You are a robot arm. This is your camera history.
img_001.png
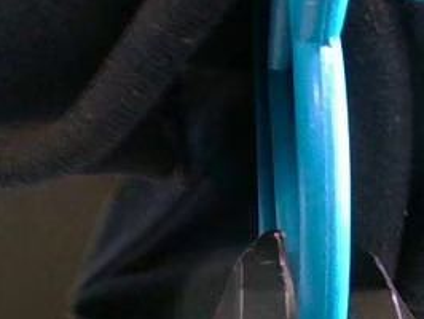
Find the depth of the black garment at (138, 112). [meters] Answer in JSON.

{"answer_m": 0.101}

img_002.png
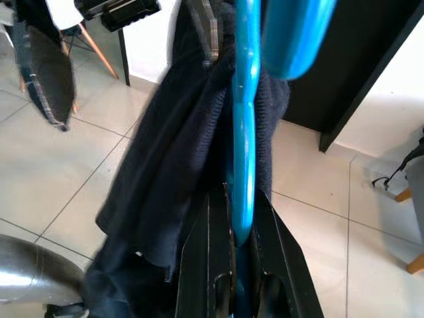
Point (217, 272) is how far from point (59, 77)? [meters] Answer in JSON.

{"answer_m": 0.122}

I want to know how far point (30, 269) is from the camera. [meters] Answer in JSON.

{"answer_m": 0.406}

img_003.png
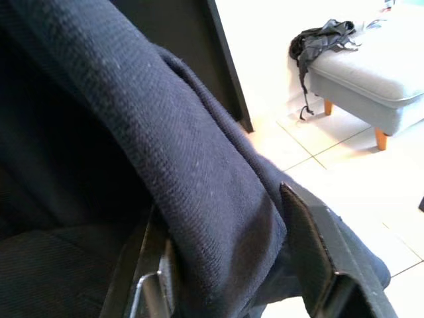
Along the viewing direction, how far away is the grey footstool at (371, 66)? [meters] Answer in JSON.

{"answer_m": 0.906}

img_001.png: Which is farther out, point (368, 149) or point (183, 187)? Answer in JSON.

{"answer": "point (183, 187)"}

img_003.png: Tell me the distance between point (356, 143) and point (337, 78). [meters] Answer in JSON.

{"answer_m": 0.266}

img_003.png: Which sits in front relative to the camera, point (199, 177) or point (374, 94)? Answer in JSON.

{"answer": "point (199, 177)"}

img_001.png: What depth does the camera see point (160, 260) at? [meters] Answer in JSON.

{"answer_m": 0.158}

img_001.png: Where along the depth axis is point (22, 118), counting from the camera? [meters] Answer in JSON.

{"answer_m": 0.109}

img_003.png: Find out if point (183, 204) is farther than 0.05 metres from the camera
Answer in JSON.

{"answer": true}

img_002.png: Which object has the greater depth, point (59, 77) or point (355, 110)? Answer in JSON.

{"answer": "point (355, 110)"}

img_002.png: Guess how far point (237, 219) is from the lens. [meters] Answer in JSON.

{"answer_m": 0.073}

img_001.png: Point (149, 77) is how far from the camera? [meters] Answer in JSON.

{"answer_m": 0.098}

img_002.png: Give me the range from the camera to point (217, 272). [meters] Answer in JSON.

{"answer_m": 0.062}

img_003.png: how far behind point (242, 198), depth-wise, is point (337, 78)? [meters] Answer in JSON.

{"answer_m": 0.857}

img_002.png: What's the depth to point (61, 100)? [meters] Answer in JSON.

{"answer_m": 0.125}

